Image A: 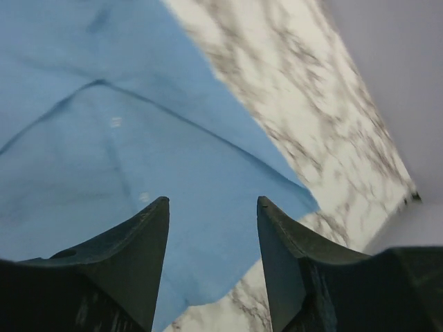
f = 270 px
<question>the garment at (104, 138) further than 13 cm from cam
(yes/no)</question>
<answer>Yes</answer>
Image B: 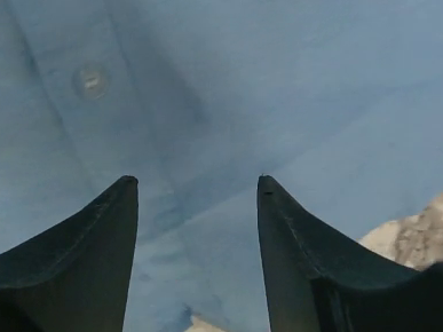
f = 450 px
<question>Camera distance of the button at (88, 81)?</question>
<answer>17.3 cm, roughly.</answer>
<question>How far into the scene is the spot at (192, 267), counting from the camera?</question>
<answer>The depth is 24.8 cm.</answer>
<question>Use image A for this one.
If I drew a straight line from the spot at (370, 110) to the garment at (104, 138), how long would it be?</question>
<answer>Around 46.5 cm, point to point.</answer>
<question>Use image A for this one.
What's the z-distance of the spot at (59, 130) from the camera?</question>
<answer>It's roughly 29.1 cm from the lens.</answer>
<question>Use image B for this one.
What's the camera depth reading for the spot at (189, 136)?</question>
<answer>That's 20.3 cm.</answer>
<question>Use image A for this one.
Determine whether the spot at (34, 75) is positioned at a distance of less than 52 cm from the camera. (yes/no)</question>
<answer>Yes</answer>
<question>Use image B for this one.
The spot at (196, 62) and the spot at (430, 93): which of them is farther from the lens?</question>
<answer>I think the spot at (430, 93).</answer>
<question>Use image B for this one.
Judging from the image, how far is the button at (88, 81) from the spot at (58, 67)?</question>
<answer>roughly 1.3 cm</answer>
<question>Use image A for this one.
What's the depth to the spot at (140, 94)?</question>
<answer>About 33.1 cm from the camera.</answer>
